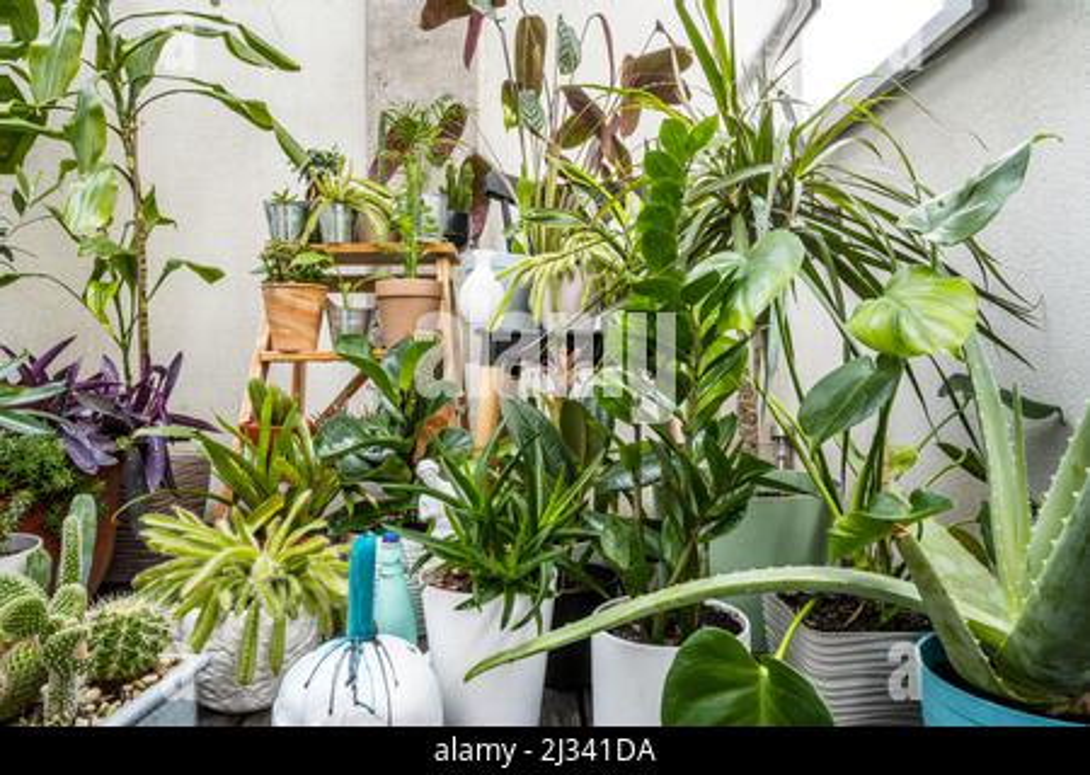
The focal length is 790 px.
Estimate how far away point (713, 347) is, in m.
0.751
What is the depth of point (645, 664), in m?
0.800
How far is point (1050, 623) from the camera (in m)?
0.577
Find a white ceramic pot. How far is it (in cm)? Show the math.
Pixel: (638, 674)
Edges: (594, 703), (737, 609)
Apparent size = √((737 − 594)² + (703 − 609)²) = 171 px
Actual size ≈ 17.5 cm
Distance = focal length × actual size ÷ apparent size = 790 × 17.5 ÷ 171 = 80.8 cm
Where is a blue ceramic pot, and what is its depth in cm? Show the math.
Pixel: (965, 701)
Edges: (921, 674), (1079, 725)
Apparent size = √((1079 − 921)² + (725 − 674)²) = 166 px
Actual size ≈ 13.5 cm
Distance = focal length × actual size ÷ apparent size = 790 × 13.5 ÷ 166 = 64.2 cm
